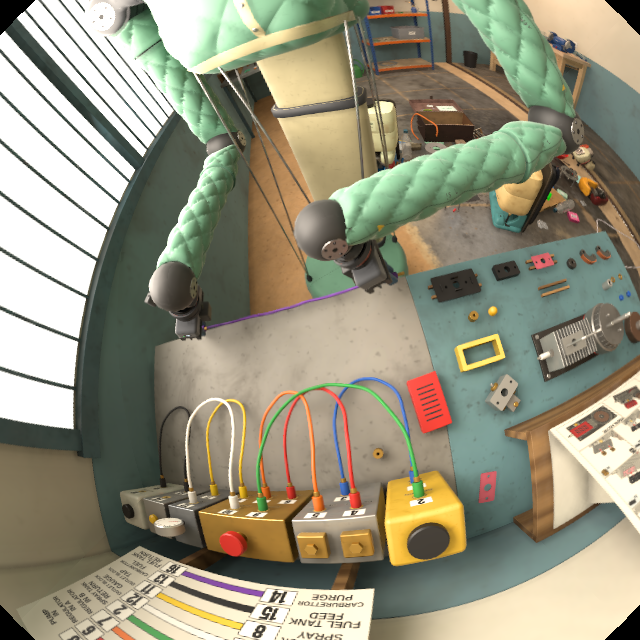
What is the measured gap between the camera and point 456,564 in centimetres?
25.3

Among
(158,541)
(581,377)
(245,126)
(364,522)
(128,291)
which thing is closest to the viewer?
(364,522)

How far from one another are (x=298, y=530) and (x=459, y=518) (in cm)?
21.5

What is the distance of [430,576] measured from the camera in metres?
0.245

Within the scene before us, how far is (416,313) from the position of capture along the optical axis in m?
0.501

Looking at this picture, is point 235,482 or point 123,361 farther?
point 123,361

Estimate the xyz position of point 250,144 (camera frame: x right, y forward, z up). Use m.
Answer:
(-0.749, 2.267, 1.892)

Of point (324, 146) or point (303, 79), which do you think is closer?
point (303, 79)

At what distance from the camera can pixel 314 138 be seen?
2.155ft

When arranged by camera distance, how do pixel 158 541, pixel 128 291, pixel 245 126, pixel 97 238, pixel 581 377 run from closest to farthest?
pixel 581 377 < pixel 158 541 < pixel 97 238 < pixel 128 291 < pixel 245 126

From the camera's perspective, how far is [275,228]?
1703mm

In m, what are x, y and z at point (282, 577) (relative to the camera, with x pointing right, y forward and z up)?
(-0.072, 0.317, -0.498)

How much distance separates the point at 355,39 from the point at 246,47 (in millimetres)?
3956

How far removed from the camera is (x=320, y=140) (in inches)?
26.01

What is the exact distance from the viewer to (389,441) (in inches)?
17.12

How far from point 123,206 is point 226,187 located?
42.6cm

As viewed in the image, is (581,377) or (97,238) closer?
(581,377)

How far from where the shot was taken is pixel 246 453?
0.496 metres

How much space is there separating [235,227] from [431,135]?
1705mm

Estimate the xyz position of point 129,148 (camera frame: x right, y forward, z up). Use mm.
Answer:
(-714, 626, 643)

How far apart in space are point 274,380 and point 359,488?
28.1cm

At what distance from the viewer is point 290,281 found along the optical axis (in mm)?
1520

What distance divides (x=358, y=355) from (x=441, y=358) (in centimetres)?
16.6
